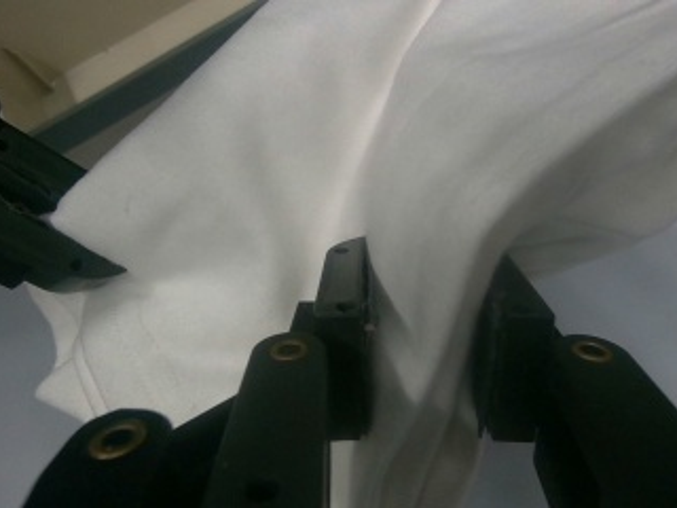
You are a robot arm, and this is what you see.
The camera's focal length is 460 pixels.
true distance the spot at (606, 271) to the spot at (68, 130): 0.26 m.
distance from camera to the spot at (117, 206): 0.10 m.
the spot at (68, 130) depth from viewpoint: 0.21 m.
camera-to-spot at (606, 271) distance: 0.21 m.
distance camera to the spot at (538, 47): 0.09 m.
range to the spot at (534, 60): 0.09 m.
